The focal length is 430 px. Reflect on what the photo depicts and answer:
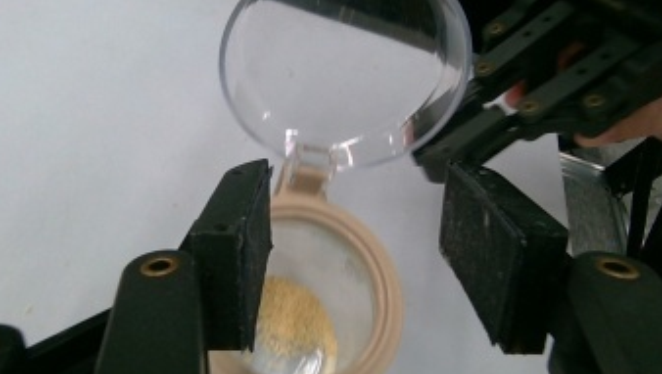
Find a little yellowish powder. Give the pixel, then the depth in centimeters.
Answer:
(292, 322), 23.7 centimeters

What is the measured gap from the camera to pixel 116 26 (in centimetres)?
31.9

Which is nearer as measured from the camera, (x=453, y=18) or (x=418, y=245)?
(x=453, y=18)

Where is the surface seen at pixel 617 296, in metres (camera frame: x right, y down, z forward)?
(0.043, 0.016, 0.065)

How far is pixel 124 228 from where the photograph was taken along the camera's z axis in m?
0.24

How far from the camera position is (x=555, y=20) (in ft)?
0.60

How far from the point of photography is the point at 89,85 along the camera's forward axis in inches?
11.20

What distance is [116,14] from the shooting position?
1.069ft

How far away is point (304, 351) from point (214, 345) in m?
0.16

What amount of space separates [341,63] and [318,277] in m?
0.15

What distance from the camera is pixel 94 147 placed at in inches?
10.27

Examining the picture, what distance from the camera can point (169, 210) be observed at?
25.2 centimetres

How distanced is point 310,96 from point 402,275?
0.512 feet

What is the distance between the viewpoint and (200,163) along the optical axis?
0.900 feet

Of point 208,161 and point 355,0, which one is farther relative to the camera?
point 208,161

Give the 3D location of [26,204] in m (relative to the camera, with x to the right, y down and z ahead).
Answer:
(-0.173, 0.010, 0.231)

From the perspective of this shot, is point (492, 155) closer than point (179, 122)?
Yes

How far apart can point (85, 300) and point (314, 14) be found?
0.611 ft
